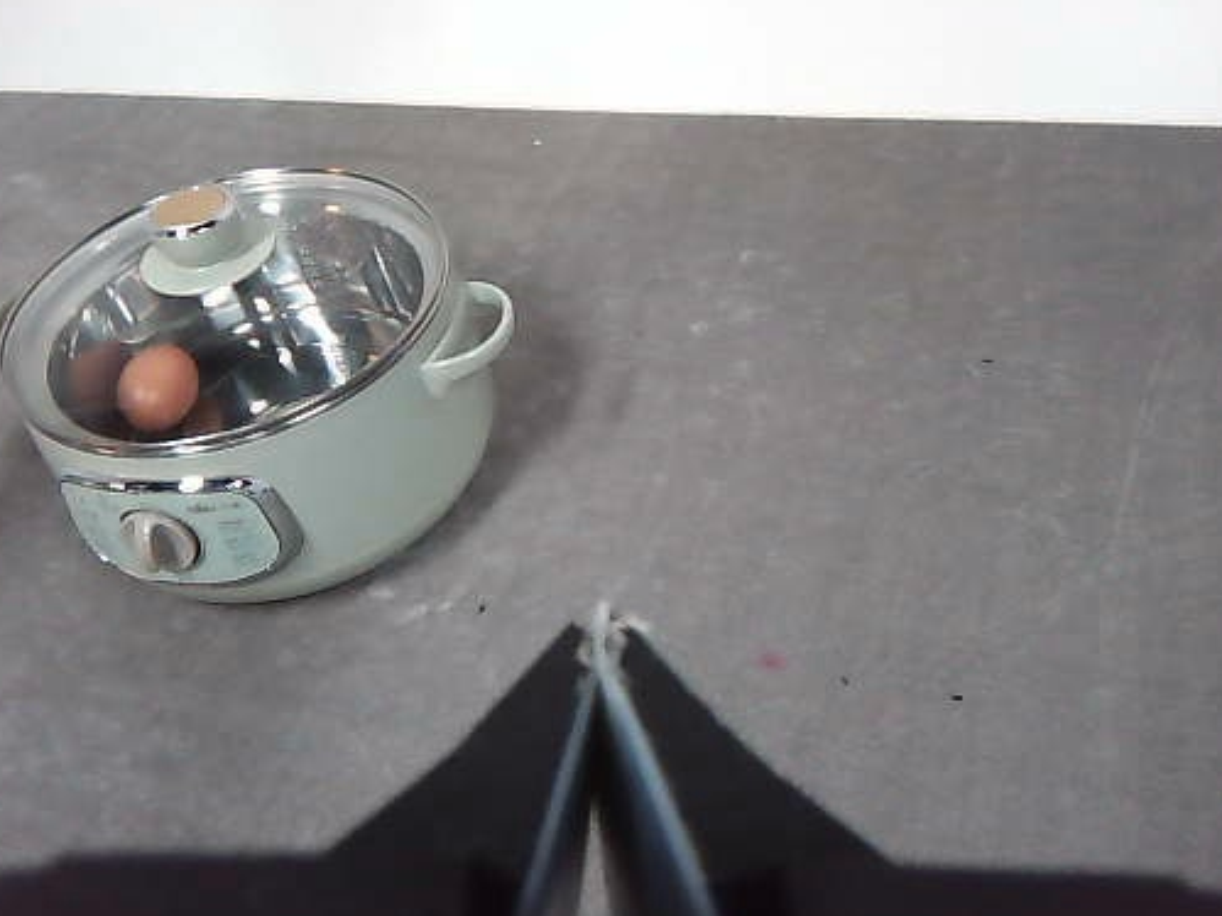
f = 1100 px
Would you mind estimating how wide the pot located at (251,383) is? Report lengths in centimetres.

22.8 cm

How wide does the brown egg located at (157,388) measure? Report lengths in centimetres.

4.9 cm

